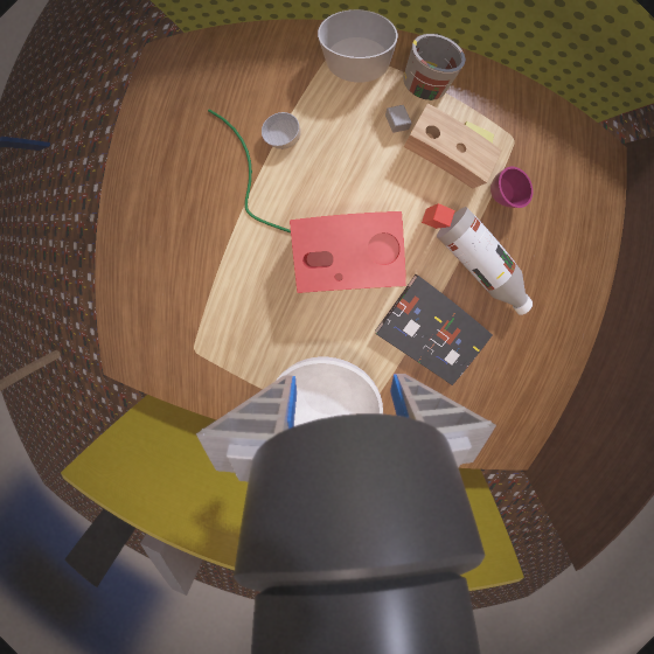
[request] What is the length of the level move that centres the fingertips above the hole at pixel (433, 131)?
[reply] about 24.1cm
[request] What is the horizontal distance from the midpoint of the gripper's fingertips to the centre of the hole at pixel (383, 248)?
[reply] about 7.1cm
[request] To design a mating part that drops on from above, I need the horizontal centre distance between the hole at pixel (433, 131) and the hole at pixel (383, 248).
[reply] about 17.0cm
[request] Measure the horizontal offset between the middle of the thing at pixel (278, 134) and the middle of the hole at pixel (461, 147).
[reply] about 23.9cm
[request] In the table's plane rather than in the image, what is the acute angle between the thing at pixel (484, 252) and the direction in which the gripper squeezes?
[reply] about 40 deg
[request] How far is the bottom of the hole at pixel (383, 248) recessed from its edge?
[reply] about 0.8cm
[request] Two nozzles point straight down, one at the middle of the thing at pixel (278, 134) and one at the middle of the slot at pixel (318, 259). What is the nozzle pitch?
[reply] about 19.4cm
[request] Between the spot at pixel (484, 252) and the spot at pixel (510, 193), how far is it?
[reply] about 13.3cm
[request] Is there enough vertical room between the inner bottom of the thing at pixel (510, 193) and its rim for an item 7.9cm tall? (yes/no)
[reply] no
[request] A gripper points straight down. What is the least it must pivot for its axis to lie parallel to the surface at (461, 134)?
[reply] about 90 deg
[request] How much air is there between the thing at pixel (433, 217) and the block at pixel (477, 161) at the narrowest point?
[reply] about 6.2cm
